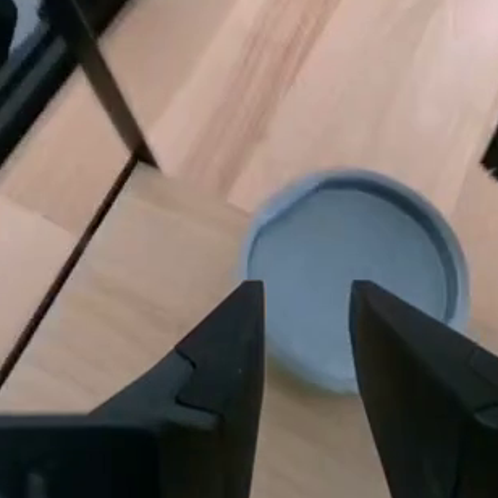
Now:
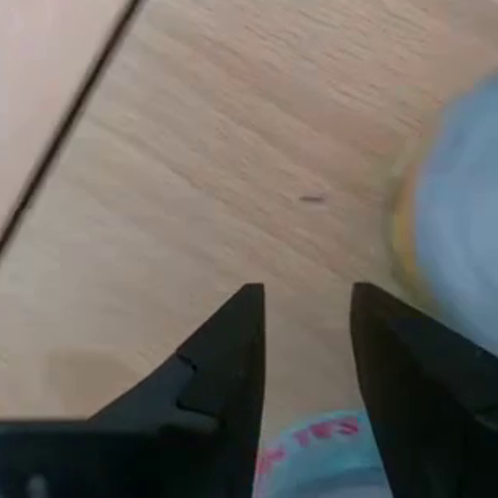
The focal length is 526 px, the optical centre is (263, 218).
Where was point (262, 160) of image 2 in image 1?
hidden
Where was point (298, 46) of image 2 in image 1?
[197, 293]
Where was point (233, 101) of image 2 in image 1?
[147, 339]
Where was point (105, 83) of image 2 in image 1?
[42, 331]
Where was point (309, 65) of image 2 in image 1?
[206, 307]
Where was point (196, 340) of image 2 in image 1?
on the gripper
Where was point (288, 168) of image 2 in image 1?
hidden
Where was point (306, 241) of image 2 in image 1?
hidden
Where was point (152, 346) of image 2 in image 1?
out of view
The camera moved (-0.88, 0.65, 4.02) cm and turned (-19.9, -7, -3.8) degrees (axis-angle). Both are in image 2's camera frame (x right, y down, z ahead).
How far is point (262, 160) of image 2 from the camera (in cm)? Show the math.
Match in image 1: hidden, so can't triangulate
Depth by eye: about 13.3 cm
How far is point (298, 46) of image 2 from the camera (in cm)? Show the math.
Match in image 1: (197, 293)
Lens distortion: small
With the camera's turn undone = (197, 293) rotated by (19.9, 7, 3.8) degrees = (263, 106)
Shift in y = 106 - 46 = 60 px
Pixels from centre = 106 - 218 = -112 px
Depth = (focal length * move down - pixels from centre * move ahead) / shift = (526 * 0.65 - (-112) * 4.02) / 60 = (341.9 - (-450.24)) / 60 = 792.14 / 60 = 13.2 cm
